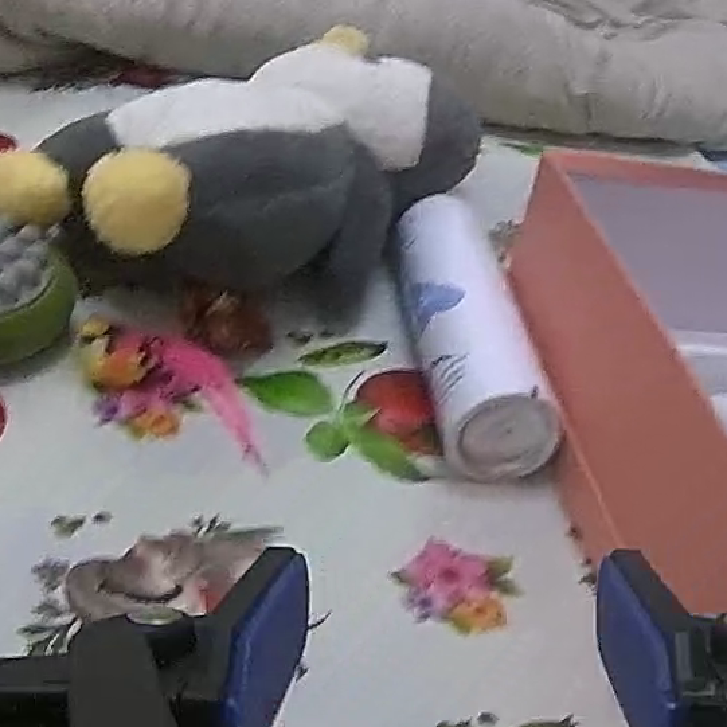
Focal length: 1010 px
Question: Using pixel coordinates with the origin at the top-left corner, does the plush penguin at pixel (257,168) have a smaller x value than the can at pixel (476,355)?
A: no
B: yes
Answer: B

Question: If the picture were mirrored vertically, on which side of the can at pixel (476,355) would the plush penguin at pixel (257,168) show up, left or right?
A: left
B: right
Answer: A

